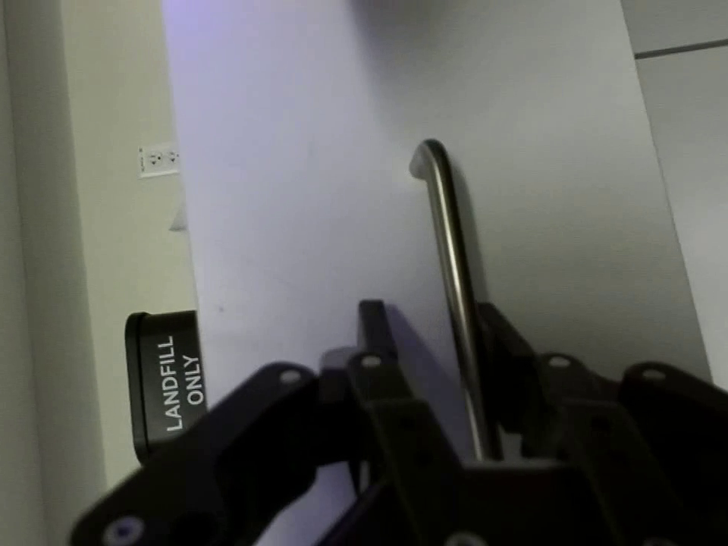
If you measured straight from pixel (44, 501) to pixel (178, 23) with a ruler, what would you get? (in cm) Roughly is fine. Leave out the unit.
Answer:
109
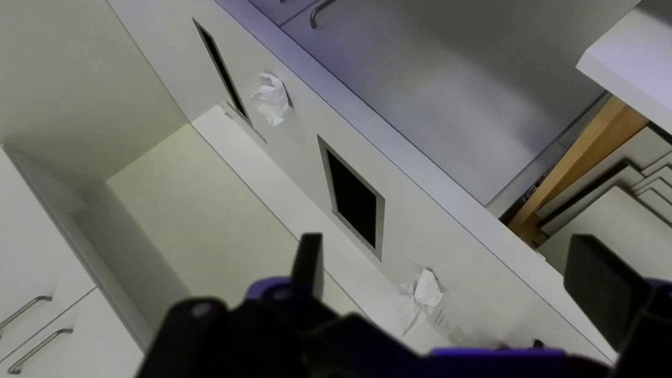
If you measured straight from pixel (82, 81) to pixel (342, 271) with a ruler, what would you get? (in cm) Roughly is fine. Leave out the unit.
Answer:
78
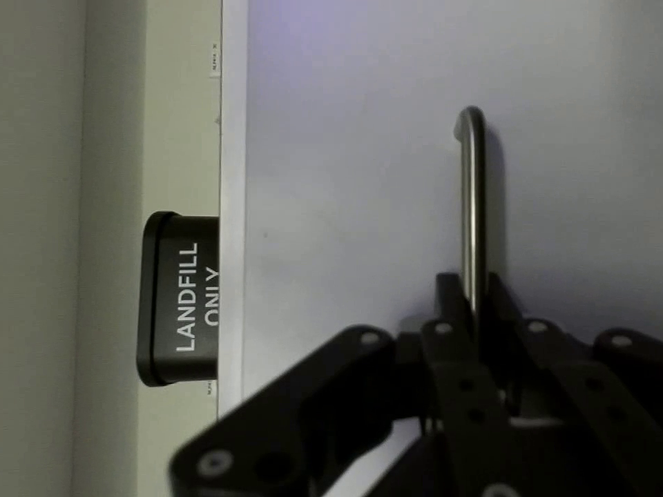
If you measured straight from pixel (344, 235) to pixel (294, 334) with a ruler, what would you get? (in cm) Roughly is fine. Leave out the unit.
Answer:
4
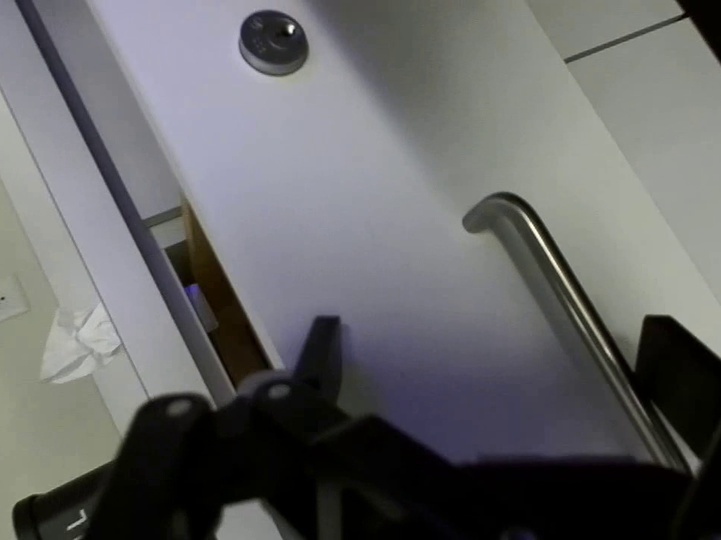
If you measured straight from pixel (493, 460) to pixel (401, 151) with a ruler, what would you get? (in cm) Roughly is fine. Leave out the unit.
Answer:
10
